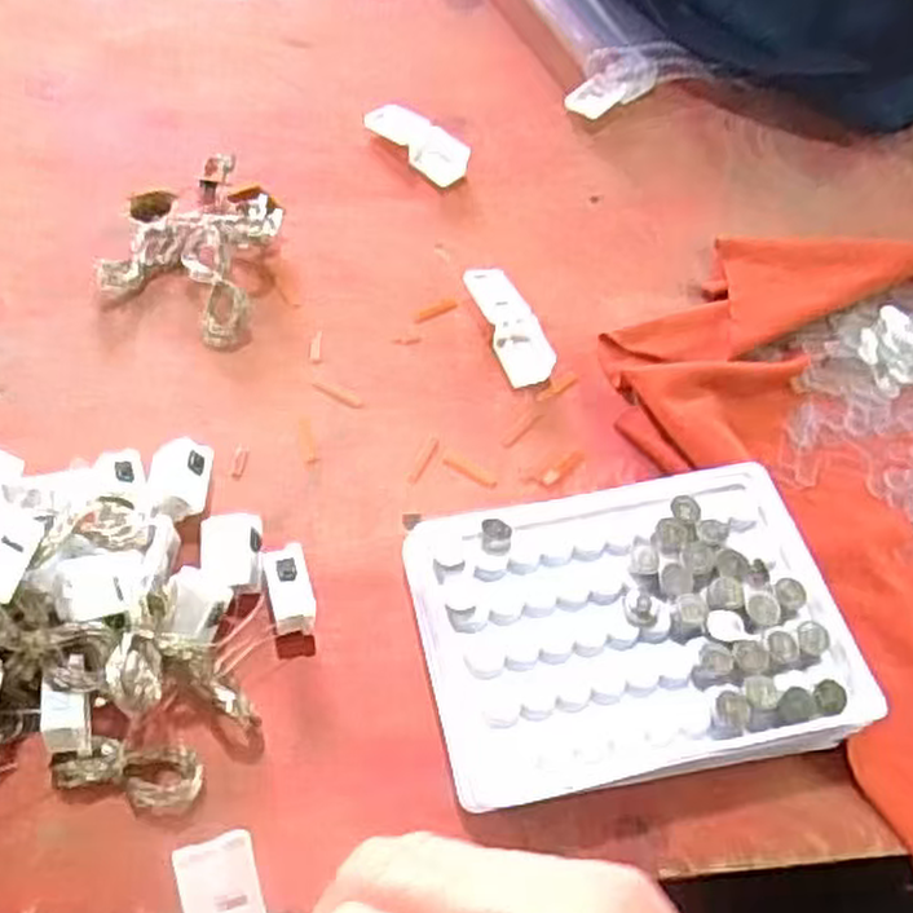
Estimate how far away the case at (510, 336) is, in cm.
40.2
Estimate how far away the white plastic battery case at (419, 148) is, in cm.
45.8
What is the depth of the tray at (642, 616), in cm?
32.1
